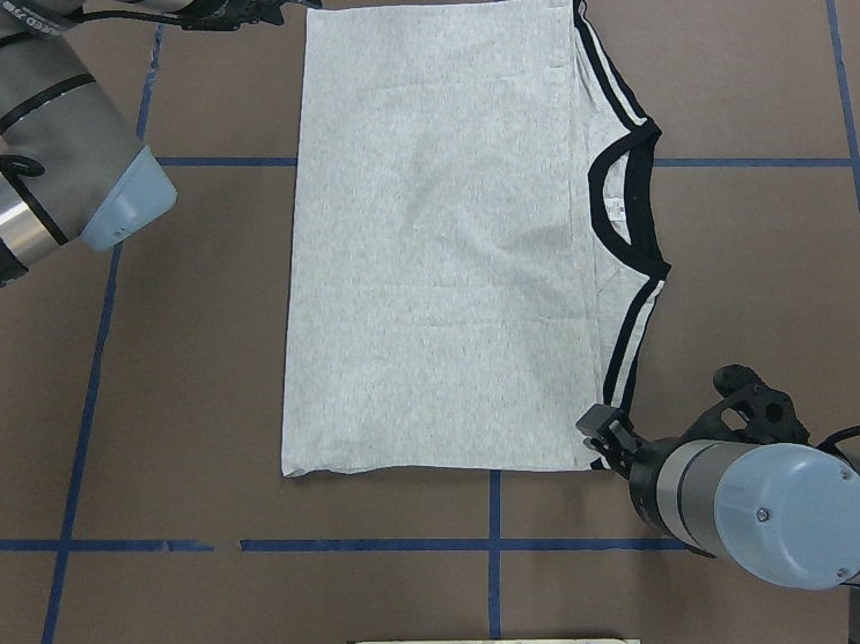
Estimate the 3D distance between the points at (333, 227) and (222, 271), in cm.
12.4
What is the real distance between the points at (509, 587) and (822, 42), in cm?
70.8
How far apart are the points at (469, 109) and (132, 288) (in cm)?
40.5
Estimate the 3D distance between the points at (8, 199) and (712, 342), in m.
0.62
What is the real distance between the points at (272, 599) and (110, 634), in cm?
14.5
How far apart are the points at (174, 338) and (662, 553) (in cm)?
52.7
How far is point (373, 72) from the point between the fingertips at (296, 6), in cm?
13.9
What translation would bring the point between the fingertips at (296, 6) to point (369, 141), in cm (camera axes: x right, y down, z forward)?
5.5, 12.0, 9.6
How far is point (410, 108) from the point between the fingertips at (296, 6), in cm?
17.1
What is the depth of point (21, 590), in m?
0.74
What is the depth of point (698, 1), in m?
0.98
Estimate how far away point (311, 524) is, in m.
0.76
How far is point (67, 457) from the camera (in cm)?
78.3
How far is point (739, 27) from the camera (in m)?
0.97
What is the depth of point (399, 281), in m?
0.84
